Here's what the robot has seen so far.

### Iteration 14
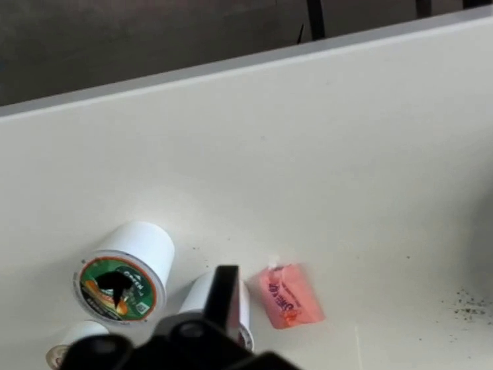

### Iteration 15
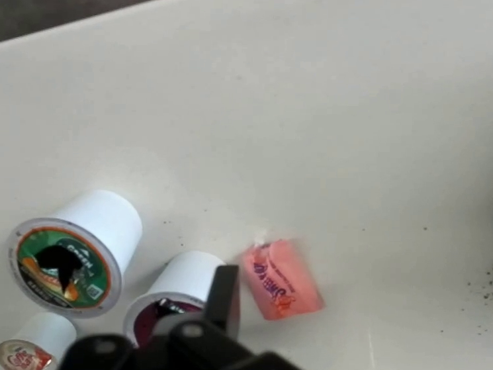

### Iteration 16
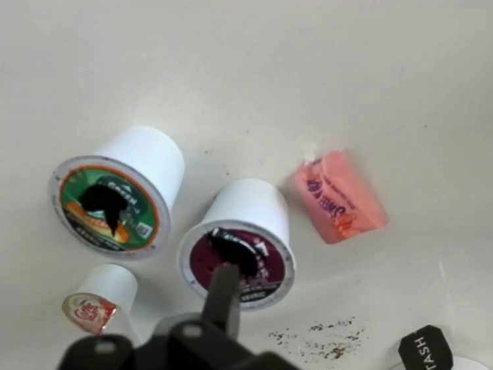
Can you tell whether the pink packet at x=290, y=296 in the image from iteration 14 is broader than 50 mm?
nope
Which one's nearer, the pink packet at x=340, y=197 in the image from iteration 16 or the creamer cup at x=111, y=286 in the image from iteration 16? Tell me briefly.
Should be the pink packet.
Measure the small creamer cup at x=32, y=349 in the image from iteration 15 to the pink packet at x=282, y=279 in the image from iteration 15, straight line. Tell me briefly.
Best guess: 135 mm.
